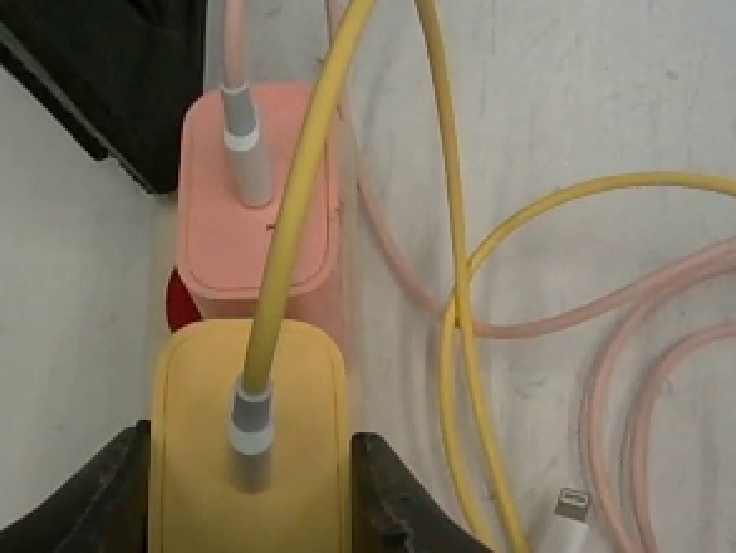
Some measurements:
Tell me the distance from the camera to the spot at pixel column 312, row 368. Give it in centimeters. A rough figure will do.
14
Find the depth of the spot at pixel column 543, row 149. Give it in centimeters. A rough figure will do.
26
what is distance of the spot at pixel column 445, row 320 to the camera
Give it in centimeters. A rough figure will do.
24
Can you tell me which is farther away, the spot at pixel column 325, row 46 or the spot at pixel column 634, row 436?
spot at pixel column 325, row 46
